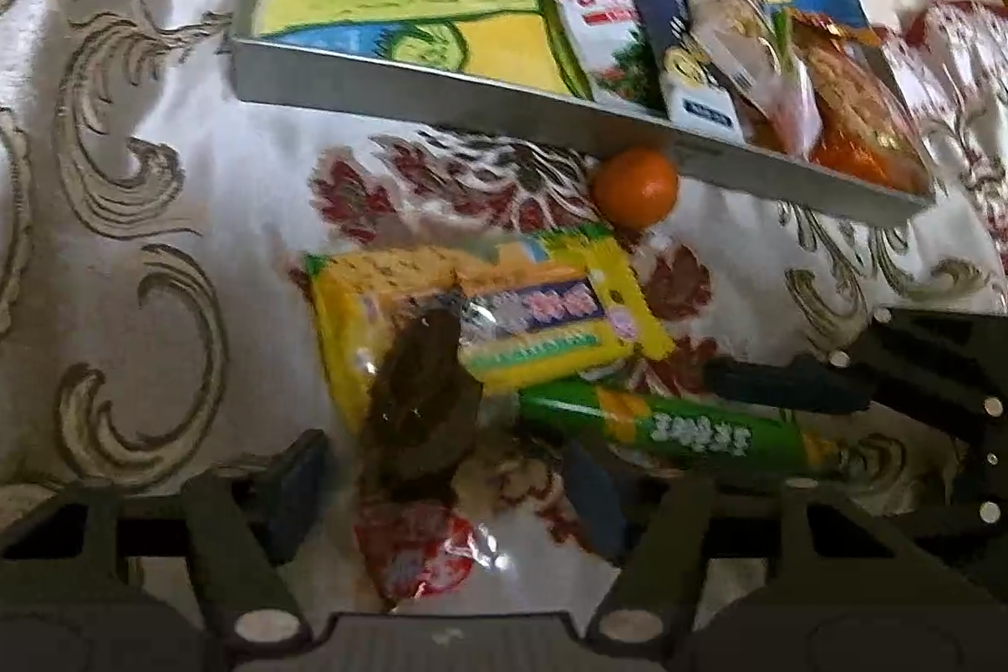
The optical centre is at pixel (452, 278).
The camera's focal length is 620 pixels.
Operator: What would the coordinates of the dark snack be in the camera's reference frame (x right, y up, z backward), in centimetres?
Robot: -0.9, -2.9, -15.9
